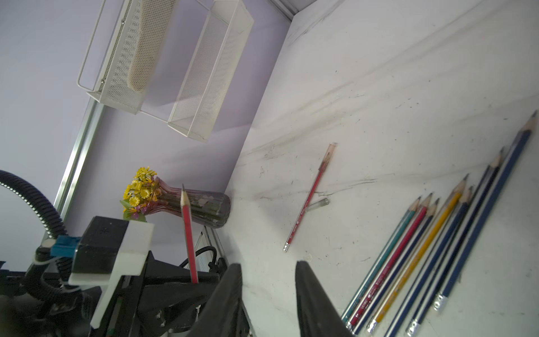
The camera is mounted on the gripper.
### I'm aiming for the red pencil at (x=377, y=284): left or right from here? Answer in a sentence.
To center on the red pencil at (x=377, y=284), the arm must translate right.

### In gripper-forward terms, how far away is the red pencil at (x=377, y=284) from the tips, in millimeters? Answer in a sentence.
The along-axis distance from the fingertips to the red pencil at (x=377, y=284) works out to 74 mm.

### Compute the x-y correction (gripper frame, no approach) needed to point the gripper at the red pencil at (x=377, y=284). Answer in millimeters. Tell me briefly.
Move 126 mm right and 123 mm down.

